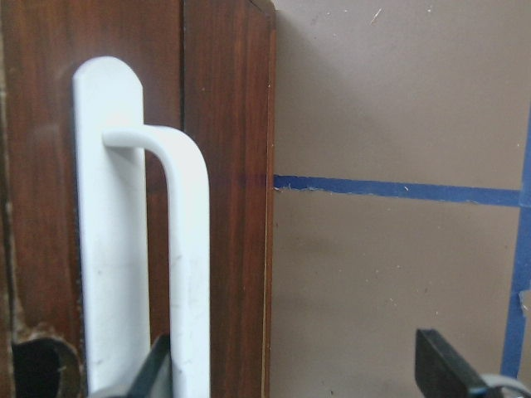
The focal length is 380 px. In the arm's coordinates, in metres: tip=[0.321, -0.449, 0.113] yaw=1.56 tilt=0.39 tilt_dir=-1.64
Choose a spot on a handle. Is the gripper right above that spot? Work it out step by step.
Handle: at (113, 136)
Going straight down, the gripper lands at: (347, 271)
Gap right in the image ≈ -0.041 m
Gap up in the image ≈ 0.083 m
Image right, in the arm's axes = (cos(yaw), sin(yaw)) = (cos(1.56), sin(1.56)) = (0.011, 1.000)
Image up, in the arm's axes = (-sin(yaw), cos(yaw)) = (-1.000, 0.011)
Move = gap right × image right + gap up × image up = -0.041 × (0.011, 1.000) + 0.083 × (-1.000, 0.011) = (-0.083, -0.040) m
Goal = tip + move = (0.321, -0.449) + (-0.083, -0.040) = (0.238, -0.489) m
Distance to move = √((-0.083)² + (-0.040)²) = 0.092 m
Lined up (within 0.02 m)? 0.092 ≥ 0.02, so no
